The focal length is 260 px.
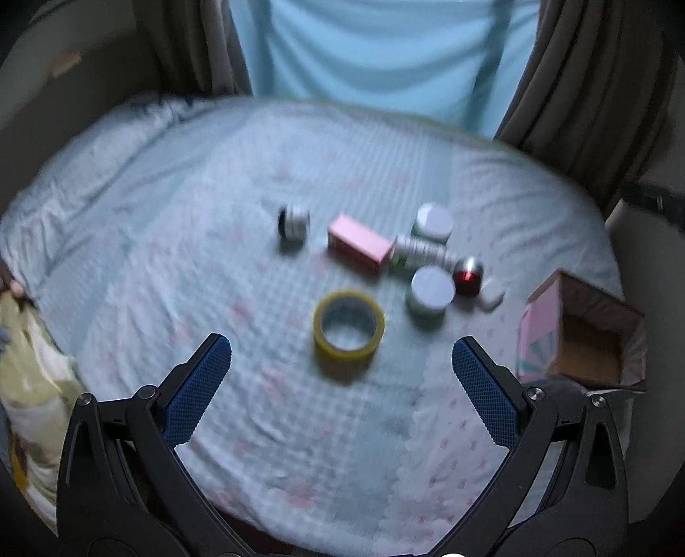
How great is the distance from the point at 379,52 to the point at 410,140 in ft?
1.588

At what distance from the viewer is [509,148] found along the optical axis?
61.7 cm

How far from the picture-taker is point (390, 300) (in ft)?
1.225

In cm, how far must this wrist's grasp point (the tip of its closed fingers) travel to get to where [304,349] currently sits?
21.8

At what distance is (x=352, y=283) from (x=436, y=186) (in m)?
0.292

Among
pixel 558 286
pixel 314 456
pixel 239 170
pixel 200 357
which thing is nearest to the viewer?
pixel 200 357

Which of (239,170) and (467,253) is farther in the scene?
(239,170)

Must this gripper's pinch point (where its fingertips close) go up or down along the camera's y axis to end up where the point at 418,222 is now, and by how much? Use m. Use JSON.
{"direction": "up", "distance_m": 0.109}

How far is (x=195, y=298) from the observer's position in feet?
1.199

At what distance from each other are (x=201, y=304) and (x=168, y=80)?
116.0 centimetres

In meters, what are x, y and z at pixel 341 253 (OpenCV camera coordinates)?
(0.002, -0.024, 0.419)

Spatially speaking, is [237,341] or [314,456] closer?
[314,456]

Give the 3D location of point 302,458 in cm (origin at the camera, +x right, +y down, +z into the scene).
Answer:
(-4.4, 22.6, 24.9)

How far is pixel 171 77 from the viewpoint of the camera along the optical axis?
0.760 metres

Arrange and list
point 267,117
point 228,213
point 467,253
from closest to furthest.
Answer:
1. point 467,253
2. point 228,213
3. point 267,117

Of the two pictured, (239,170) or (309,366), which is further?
(239,170)

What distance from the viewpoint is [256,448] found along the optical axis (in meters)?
0.252

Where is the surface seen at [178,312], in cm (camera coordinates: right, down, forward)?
(-25.2, 6.9, 35.0)

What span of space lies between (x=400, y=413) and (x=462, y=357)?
0.232m

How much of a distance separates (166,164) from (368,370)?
704 mm

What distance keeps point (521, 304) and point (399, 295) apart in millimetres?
221

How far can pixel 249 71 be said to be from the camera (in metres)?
0.901

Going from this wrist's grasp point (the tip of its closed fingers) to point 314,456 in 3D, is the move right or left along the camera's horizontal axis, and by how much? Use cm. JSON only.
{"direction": "left", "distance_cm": 3.0}

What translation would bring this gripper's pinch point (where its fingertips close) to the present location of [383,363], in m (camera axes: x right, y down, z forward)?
(0.056, 0.089, 0.191)

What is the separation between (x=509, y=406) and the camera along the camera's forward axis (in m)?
0.062

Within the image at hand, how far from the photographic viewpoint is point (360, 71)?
807 mm

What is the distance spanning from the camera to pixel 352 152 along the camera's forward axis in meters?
0.568
